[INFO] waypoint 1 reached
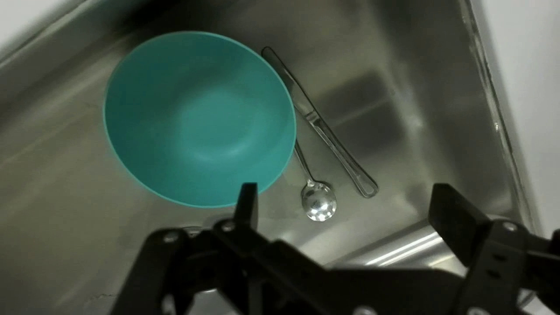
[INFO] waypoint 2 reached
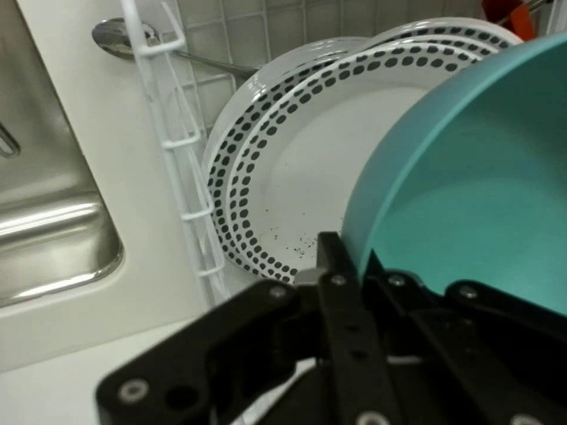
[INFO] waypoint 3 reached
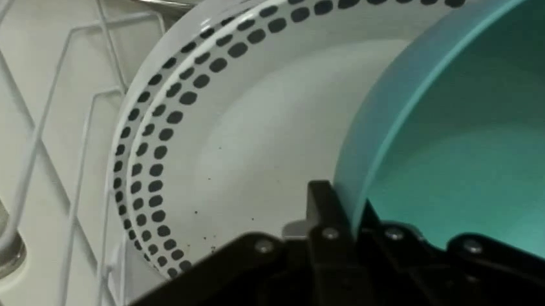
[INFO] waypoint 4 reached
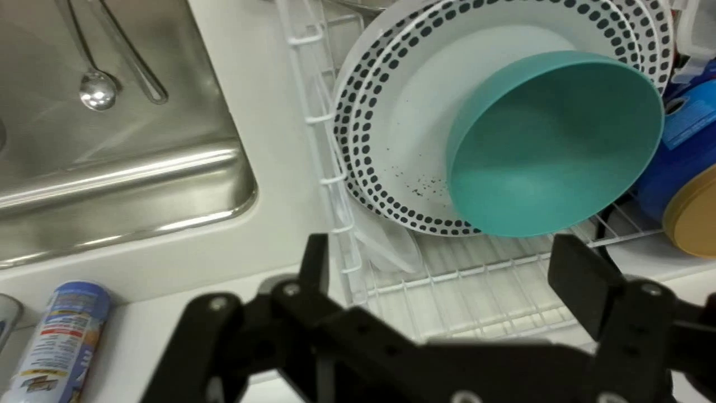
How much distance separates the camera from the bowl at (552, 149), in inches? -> Approximately 15.0 inches.
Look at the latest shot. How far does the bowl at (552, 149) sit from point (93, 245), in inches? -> Approximately 21.3 inches.
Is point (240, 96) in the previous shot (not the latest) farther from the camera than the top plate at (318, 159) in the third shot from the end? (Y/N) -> N.
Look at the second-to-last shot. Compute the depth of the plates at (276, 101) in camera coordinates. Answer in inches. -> Approximately 9.4 inches.
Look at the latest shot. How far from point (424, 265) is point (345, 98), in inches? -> Approximately 9.6 inches.
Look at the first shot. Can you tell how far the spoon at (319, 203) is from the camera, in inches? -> Approximately 15.4 inches.
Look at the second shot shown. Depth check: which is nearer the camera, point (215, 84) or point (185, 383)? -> Point (185, 383).
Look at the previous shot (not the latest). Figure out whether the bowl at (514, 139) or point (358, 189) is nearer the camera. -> Point (358, 189).
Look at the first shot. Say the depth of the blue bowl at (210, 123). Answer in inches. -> Approximately 14.3 inches.
